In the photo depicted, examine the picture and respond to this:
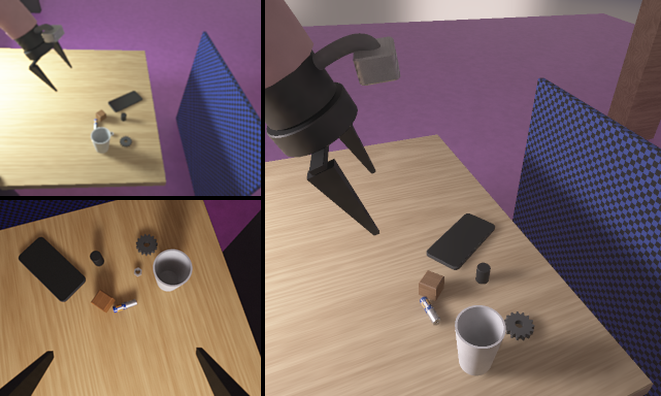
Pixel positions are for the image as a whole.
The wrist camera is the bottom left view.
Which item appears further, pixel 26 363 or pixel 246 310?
pixel 246 310

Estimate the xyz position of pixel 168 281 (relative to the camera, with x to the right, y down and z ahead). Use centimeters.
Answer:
(8.0, -3.5, 40.9)

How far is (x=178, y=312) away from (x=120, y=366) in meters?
0.16

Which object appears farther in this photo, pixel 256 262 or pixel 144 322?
pixel 256 262

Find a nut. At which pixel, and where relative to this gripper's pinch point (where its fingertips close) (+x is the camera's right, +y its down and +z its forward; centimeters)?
(136, 270), offset (1.7, -10.0, 27.2)

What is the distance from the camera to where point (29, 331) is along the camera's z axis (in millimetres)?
420

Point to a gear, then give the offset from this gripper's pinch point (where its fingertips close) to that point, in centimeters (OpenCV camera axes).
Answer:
(146,249), offset (3.9, -14.6, 27.5)

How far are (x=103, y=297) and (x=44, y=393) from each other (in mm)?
223

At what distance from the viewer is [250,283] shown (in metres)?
0.88

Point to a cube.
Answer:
(103,301)

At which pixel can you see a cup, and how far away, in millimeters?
(172, 269), 404 millimeters

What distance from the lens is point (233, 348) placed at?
1.235 ft

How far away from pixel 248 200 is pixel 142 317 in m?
1.19

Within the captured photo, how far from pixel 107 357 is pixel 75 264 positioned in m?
0.21

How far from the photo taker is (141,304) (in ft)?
1.34

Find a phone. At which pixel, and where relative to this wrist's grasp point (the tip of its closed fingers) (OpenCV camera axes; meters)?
[52,269], offset (-0.164, -0.102, 0.286)

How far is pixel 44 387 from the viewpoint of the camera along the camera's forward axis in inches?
15.62

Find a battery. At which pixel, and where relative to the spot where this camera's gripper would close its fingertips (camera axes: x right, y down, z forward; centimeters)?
(124, 305), offset (-0.8, -2.4, 25.2)

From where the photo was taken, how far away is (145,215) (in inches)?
17.52

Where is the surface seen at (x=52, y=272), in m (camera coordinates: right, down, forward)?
(-0.166, -0.056, 0.431)

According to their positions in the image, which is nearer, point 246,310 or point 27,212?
point 27,212

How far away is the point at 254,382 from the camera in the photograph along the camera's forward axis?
362 mm

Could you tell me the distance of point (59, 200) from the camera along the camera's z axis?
2.815 ft
